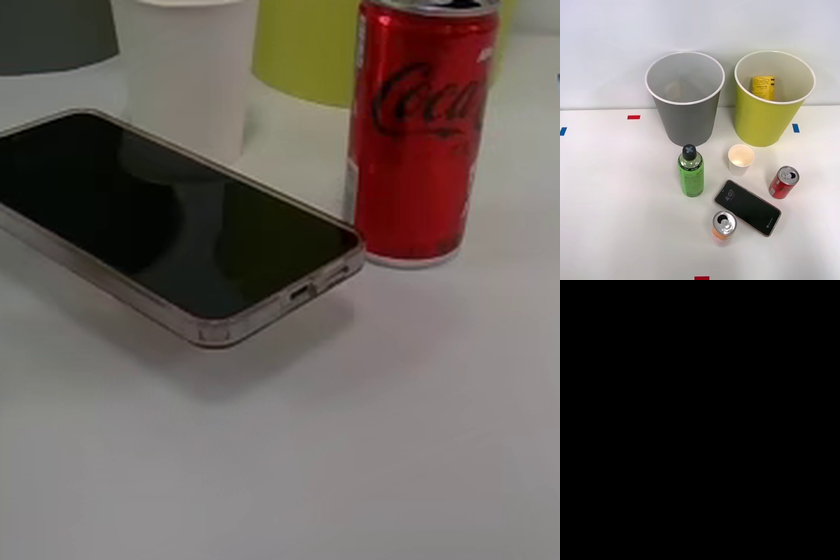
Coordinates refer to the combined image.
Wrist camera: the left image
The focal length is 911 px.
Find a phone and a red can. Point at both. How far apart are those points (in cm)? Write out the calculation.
Phone: pixel (144, 221), depth ≈ 31.8 cm
Red can: pixel (424, 119), depth ≈ 33.3 cm
Gap across the image ≈ 10.8 cm
Depth gap = 33.3 - 31.8 = 1.5 cm
Distance = √(gap across the image² + depth gap²) = √(10.8² + 1.5²) = 10.9 cm
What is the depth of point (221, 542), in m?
0.25
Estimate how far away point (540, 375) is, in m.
0.32
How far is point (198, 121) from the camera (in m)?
0.42
